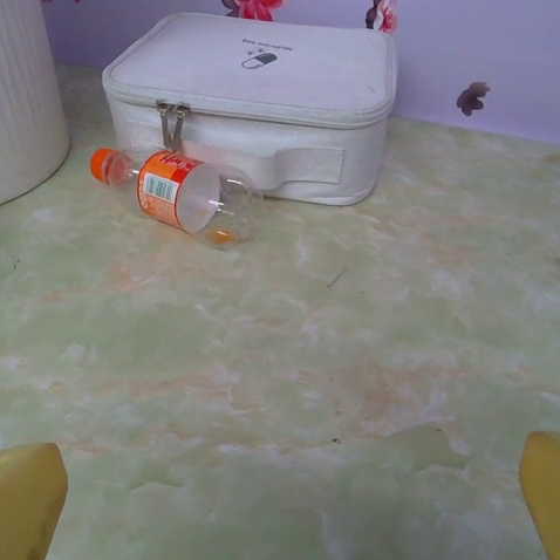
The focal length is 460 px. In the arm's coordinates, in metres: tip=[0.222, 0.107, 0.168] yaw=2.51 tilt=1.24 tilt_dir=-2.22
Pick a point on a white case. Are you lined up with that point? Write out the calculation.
White case: at (288, 102)
Where the gripper would land if it went straight down: below the image
Gap right in the image: about 0.007 m
Gap up in the image: about 0.320 m
Image right, in the arm's axes = (cos(yaw), sin(yaw)) = (cos(2.51), sin(2.51)) = (-0.807, 0.590)
Image up, in the arm's axes = (-sin(yaw), cos(yaw)) = (-0.590, -0.807)
Move = gap right * image right + gap up * image up = 0.007 * (-0.807, 0.590) + 0.320 * (-0.590, -0.807) = (-0.194, -0.254) m
Target = tip + move = (0.222, 0.107) + (-0.194, -0.254) = (0.028, -0.147) m
Distance to move = sqrt((-0.194)^2 + (-0.254)^2) = 0.320 m
Lined up (within 0.02 m)? 0.320 >= 0.02, so no
